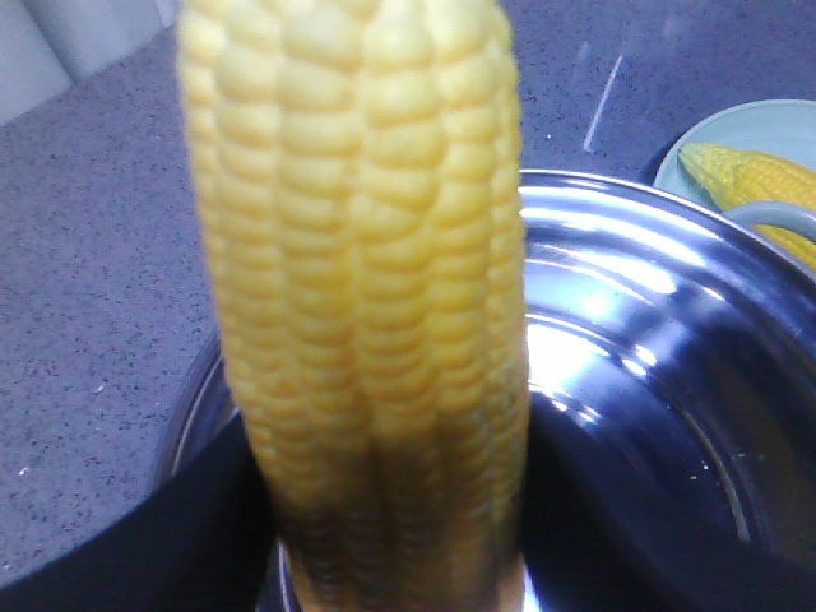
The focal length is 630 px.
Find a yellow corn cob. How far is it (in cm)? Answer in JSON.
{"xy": [352, 124], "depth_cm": 6.7}
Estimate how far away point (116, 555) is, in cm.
6.8
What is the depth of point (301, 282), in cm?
7.4
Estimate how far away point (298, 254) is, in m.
0.073
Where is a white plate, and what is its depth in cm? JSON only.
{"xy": [772, 126], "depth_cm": 38.3}
